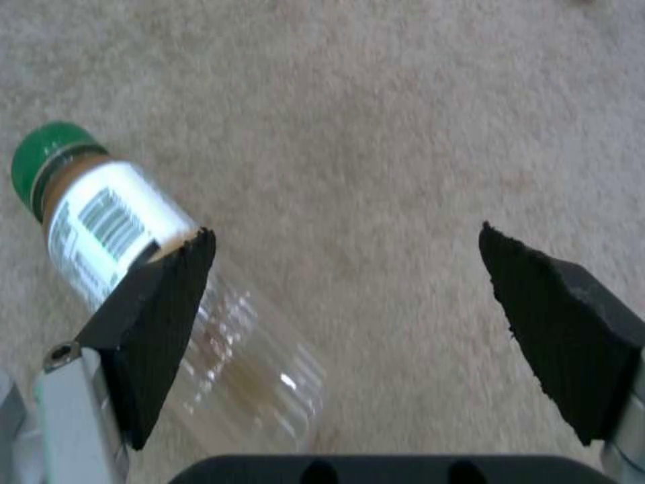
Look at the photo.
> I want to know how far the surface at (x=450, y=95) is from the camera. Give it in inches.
10.0 inches
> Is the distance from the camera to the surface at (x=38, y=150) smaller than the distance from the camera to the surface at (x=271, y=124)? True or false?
True
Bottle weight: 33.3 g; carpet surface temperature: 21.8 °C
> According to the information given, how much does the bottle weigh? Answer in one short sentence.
The bottle weighs 33.3 g.
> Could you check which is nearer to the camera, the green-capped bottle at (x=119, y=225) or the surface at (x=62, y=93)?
The green-capped bottle at (x=119, y=225)
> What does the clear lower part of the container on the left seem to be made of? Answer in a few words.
Transparent plastic
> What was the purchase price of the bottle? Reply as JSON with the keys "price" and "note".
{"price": null, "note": "The price can't be determined from the photo."}
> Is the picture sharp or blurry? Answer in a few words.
Somewhat blurry
